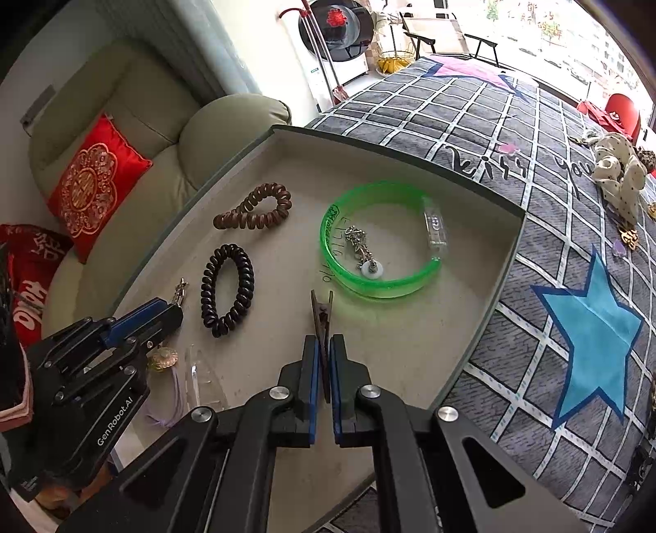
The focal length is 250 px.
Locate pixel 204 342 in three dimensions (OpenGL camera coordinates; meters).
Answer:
(-0.078, -0.042, -0.153)

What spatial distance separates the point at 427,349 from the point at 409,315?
2.1 cm

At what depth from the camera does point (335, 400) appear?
0.078 metres

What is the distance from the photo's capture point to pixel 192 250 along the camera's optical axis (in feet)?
0.627

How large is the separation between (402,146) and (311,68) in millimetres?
1385

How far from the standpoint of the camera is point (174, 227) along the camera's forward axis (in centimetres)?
17.8

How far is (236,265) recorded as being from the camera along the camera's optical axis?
0.166 meters

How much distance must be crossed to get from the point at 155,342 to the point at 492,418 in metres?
0.205

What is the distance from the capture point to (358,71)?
4.339 feet

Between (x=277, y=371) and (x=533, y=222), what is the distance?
0.198 meters

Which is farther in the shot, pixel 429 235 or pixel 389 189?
pixel 389 189

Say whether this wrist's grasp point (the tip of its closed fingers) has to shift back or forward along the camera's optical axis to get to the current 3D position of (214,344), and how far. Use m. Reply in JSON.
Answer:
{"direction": "forward", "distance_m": 0.022}

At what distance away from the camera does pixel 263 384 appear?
0.133m

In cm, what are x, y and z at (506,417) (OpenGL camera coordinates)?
(9.8, -7.2, -9.1)

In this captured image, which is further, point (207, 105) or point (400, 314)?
point (207, 105)

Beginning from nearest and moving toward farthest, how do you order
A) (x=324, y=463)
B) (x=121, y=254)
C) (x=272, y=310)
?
(x=324, y=463)
(x=272, y=310)
(x=121, y=254)

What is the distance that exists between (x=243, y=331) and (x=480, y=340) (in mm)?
138

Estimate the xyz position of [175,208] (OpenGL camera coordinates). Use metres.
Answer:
(-0.273, 0.134, -0.404)

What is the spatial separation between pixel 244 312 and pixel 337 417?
3.76 inches

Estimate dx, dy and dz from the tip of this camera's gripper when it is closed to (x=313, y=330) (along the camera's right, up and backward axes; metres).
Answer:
(-0.006, 0.009, -0.009)

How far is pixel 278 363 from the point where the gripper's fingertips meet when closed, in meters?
0.028

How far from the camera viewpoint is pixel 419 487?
1.55 inches

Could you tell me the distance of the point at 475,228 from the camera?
0.127 meters

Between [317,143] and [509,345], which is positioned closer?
[509,345]

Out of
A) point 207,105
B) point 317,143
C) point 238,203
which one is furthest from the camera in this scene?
point 207,105

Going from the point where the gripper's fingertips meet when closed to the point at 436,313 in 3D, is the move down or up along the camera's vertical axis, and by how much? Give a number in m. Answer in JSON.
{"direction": "up", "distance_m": 0.019}

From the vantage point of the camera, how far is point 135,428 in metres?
0.140
